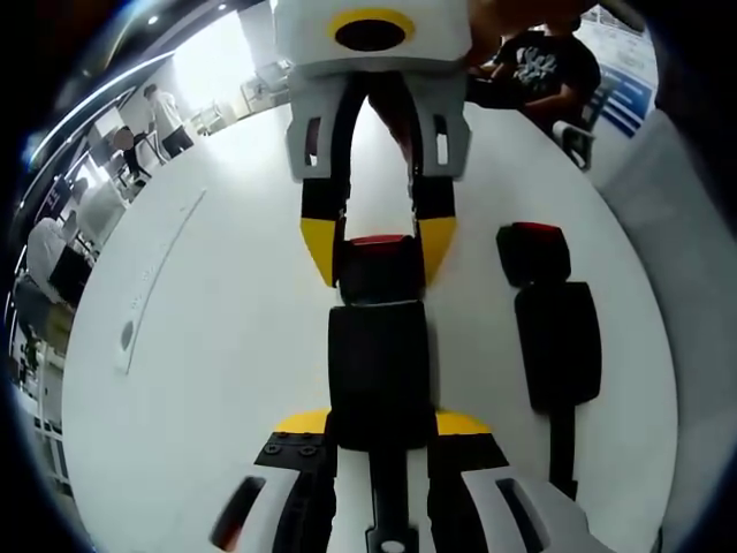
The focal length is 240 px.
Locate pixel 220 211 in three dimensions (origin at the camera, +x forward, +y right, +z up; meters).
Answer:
(0.240, -0.195, 0.100)

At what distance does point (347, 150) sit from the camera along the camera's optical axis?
119 mm

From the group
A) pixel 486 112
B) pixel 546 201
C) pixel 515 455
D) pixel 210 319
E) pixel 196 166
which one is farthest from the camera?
pixel 196 166

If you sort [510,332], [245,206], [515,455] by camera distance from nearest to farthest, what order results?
1. [515,455]
2. [510,332]
3. [245,206]

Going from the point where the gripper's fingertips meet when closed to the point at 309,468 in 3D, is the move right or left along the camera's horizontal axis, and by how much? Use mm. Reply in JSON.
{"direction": "left", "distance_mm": 24}

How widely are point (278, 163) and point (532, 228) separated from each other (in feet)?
1.009

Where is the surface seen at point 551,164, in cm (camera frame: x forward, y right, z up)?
(22.9, 22.5, 16.9)

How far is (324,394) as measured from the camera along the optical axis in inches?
5.19

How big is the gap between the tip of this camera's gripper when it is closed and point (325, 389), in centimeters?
4.0

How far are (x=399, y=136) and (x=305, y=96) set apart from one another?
6.3 centimetres

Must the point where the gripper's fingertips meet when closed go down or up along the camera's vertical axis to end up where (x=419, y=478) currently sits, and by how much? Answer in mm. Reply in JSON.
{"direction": "down", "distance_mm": 43}

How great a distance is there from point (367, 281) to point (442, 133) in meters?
0.095

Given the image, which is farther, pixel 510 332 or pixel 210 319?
pixel 210 319

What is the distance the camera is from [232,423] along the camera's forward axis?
12.5 cm

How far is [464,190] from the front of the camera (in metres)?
0.204

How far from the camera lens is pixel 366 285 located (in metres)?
0.143

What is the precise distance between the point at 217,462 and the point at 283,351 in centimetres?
10.2

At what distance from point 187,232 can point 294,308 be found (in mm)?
222

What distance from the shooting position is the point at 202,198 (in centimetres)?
27.1

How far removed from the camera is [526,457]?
0.098 m

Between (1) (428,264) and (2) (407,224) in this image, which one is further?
(2) (407,224)

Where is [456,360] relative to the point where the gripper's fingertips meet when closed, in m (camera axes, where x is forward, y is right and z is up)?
(0.018, 0.041, 0.019)

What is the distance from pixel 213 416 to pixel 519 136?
0.486m

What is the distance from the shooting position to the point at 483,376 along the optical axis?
127 millimetres

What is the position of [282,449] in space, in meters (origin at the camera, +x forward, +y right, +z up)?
(0.063, -0.032, -0.051)

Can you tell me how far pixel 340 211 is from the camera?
13.0cm

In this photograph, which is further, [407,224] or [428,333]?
[407,224]
